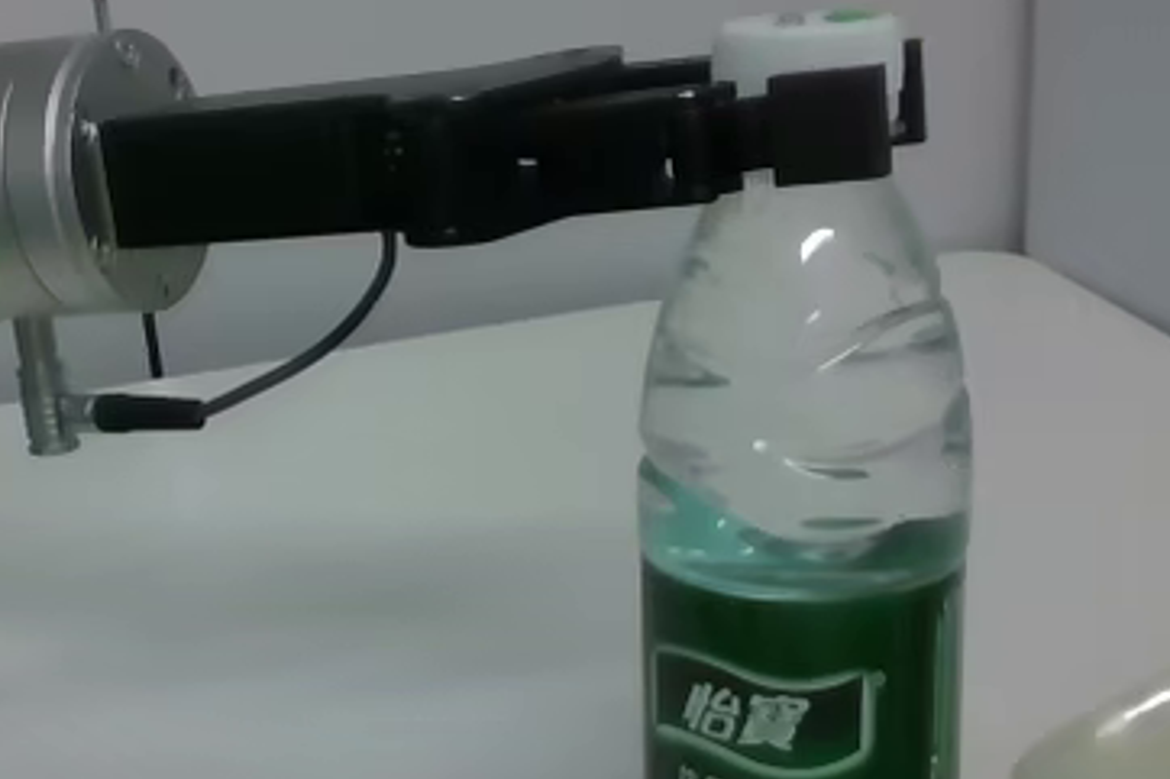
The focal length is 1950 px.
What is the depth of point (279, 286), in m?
0.772
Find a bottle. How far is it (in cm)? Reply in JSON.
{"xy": [803, 408], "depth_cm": 33.6}
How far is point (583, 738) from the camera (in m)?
0.498
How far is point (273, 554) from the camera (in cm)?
60.5
